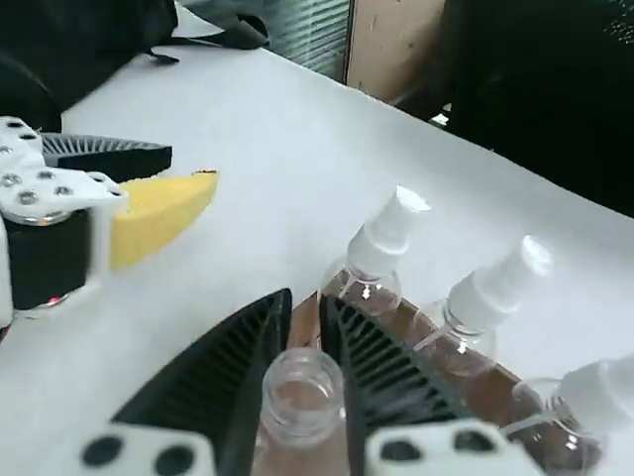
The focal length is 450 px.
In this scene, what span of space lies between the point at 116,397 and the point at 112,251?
14.9 cm

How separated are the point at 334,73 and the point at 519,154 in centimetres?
62.5

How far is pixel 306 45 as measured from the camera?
3.175ft

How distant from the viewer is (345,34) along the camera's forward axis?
1.021m

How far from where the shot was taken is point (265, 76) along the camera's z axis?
0.554 metres

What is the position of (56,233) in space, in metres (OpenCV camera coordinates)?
(-0.083, -0.001, 0.138)

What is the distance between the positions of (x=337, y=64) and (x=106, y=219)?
0.999 m

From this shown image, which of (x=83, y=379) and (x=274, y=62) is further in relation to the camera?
(x=274, y=62)

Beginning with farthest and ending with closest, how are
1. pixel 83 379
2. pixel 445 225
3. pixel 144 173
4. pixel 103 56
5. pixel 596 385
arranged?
pixel 103 56
pixel 445 225
pixel 83 379
pixel 144 173
pixel 596 385

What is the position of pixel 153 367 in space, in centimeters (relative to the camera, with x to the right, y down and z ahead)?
(-10.9, 8.1, 28.2)

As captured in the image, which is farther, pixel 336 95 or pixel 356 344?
pixel 336 95

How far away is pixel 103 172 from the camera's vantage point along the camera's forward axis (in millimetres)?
205

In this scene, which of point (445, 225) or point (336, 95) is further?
point (336, 95)

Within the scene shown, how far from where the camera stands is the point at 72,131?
1.477 feet

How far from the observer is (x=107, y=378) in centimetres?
27.4

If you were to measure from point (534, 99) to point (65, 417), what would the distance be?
0.524 m

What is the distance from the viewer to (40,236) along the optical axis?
0.440ft

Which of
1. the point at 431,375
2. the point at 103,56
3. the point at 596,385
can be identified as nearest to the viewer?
the point at 431,375

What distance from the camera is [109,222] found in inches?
6.01

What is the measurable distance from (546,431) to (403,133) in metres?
0.364

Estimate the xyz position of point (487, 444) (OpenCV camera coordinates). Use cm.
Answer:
(2.7, 3.5, 7.6)

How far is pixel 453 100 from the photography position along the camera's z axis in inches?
24.07

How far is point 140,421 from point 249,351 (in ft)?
0.101
